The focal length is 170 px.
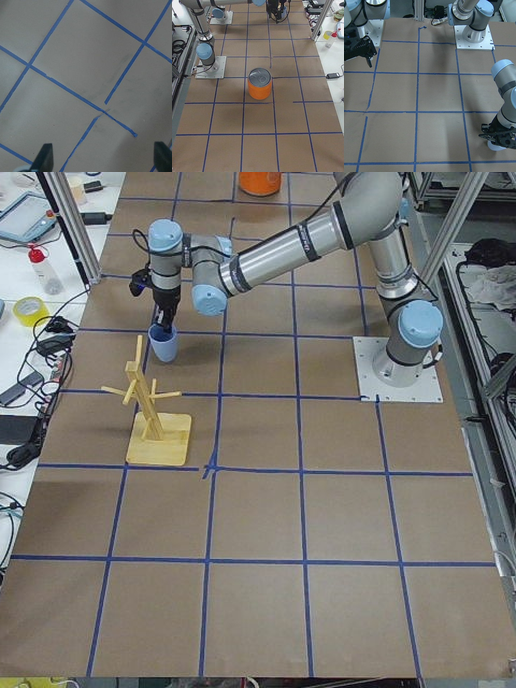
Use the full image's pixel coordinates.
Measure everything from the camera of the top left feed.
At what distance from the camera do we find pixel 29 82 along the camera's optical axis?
48.1 centimetres

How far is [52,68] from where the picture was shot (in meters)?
0.482

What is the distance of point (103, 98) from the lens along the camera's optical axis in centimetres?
49.4

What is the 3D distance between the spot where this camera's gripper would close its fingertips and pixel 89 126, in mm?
341

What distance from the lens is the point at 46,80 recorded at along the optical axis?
483mm

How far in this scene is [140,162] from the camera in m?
0.508

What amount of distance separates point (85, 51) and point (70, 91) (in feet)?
0.412

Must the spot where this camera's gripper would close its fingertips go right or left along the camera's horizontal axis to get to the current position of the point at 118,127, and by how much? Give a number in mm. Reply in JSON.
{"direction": "right", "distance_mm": 82}

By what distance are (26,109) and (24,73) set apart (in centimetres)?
10.3

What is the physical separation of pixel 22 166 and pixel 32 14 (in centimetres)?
43.6

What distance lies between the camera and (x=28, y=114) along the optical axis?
19.08 inches

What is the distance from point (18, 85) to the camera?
0.480 meters

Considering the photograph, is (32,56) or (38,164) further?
(32,56)

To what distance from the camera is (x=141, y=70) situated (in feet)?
1.625

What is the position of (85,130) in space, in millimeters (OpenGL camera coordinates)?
(-2, -131, -495)

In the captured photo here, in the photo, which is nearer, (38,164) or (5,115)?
(38,164)

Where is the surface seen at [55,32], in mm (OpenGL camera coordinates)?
(-86, 153, -477)

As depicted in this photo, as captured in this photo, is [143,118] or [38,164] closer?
[38,164]

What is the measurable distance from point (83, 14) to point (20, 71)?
0.241 m

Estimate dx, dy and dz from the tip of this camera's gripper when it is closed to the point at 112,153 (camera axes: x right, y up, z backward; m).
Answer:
(0.065, -0.146, -0.343)

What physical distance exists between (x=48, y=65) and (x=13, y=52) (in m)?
0.103

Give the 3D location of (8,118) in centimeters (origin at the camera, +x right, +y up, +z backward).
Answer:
(-22.3, -9.3, -48.2)

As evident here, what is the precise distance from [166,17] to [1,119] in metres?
0.570

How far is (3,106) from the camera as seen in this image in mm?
481

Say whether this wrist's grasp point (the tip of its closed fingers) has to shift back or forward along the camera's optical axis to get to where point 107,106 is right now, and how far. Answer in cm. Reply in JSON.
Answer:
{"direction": "forward", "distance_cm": 33.5}
